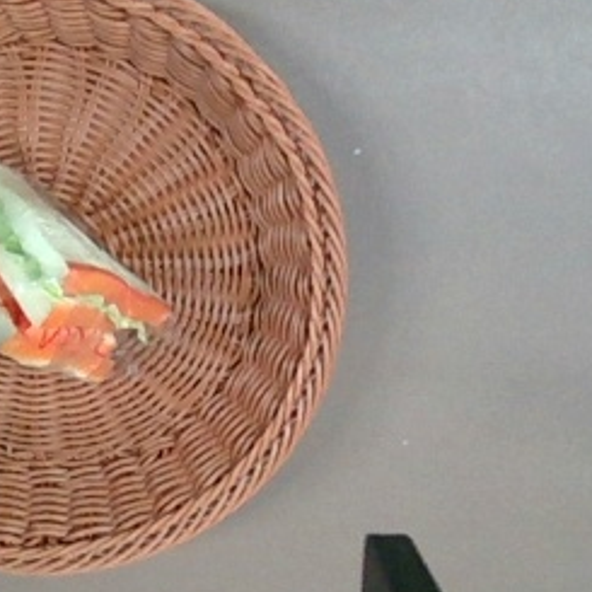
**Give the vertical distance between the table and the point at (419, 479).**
~0 centimetres

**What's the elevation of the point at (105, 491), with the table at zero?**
~3 centimetres

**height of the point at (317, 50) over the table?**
~0 centimetres

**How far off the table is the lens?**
~48 centimetres

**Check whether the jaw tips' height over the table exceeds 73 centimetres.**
No

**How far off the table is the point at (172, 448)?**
~2 centimetres

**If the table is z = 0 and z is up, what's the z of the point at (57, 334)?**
~11 centimetres

